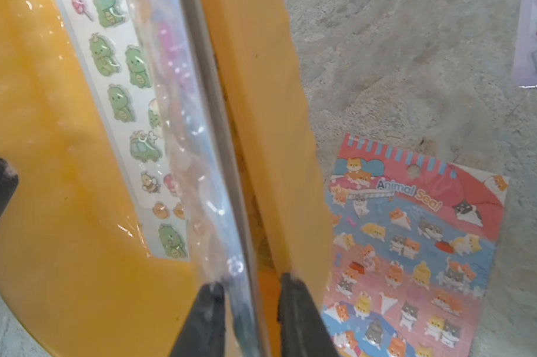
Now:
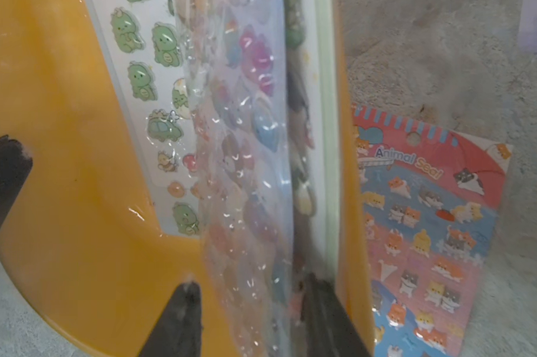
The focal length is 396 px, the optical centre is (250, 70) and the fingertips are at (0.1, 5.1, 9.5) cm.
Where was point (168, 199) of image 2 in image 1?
[153, 220]
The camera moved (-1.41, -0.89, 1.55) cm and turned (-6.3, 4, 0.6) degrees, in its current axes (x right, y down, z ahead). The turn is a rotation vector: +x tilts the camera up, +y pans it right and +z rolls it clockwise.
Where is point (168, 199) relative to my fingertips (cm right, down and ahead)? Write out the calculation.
Match in image 1: (153, 220)
Lens distortion: small, but non-square pixels can throw off triangulation
Depth by eye ≈ 22.5 cm
Right of the camera ≈ -4.6 cm
Down from the camera ≈ 6.8 cm
From the fingertips = (right, down, depth) − fingertips = (-4.6, 6.8, 22.5) − (0.1, 5.1, 9.5) = (-4.7, 1.7, 13.0) cm
Between the fingers? no
